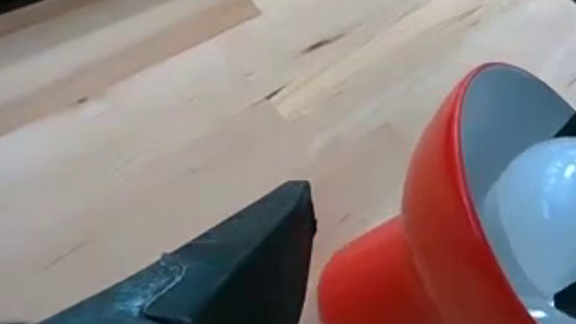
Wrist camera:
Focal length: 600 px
What's the range from the camera to the surface at (337, 179)? A rough figure will do. approximately 0.33m
What's the range from the camera to the surface at (426, 212)? A rough figure will do. approximately 0.18m
What's the range from the camera to the surface at (57, 232)? A rough figure will do. approximately 0.28m
What's the range from the camera to the surface at (218, 124)? A rough figure will do. approximately 0.32m
What's the range from the camera to the surface at (282, 142)? A rough figure will do. approximately 0.33m
What's the range from the camera to the surface at (195, 26)? A rough figure will do. approximately 0.34m
Determine the distance from the surface at (195, 26) to the surface at (337, 179). A rough figure will do. approximately 0.11m
I'm wondering how far the surface at (426, 212) is from the surface at (218, 124). A rough figure will do. approximately 0.16m
